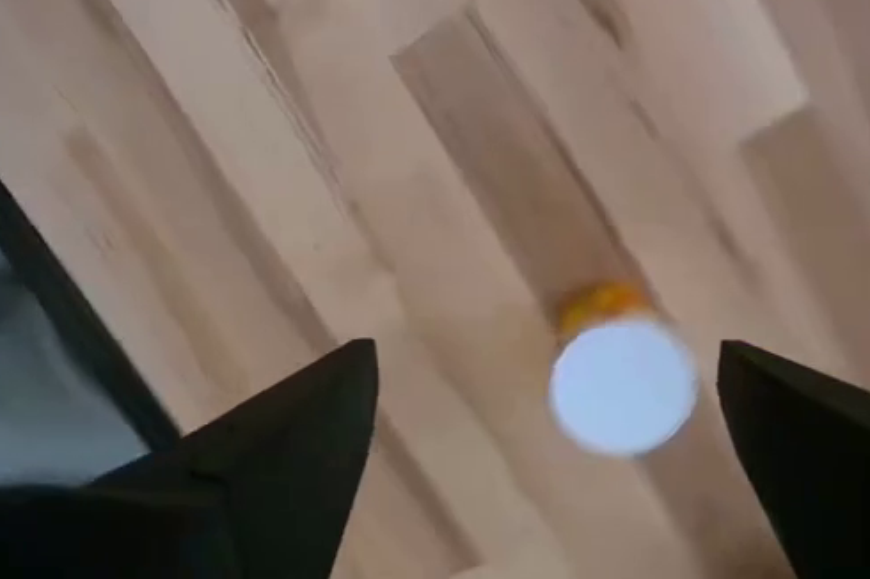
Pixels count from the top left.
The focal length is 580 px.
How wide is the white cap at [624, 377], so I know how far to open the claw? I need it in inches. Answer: 1.8
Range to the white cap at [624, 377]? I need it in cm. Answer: 18.1
